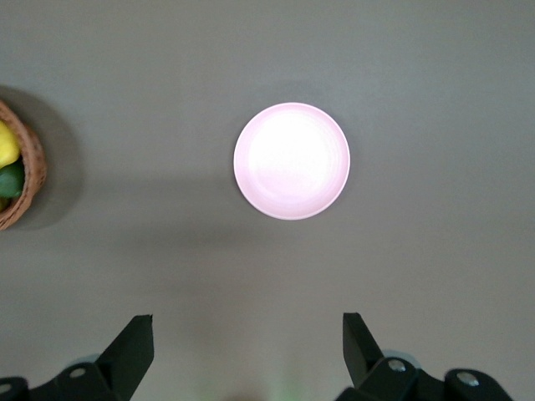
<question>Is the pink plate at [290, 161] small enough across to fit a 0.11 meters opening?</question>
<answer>No</answer>
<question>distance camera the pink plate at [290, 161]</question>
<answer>0.566 meters</answer>
